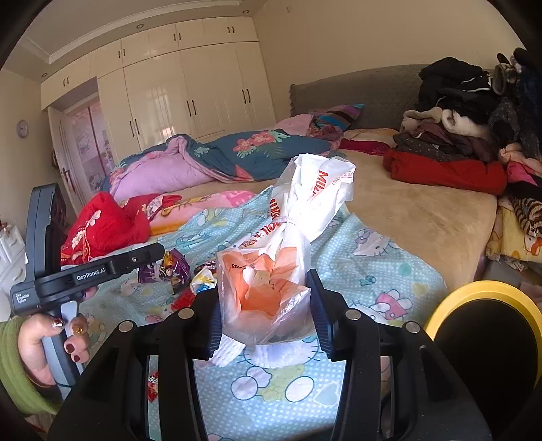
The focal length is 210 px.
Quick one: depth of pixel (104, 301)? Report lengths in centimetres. 33.5
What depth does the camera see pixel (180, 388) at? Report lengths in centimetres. 4.3
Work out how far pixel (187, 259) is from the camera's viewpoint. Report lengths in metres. 0.441
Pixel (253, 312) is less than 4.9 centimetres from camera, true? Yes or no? no
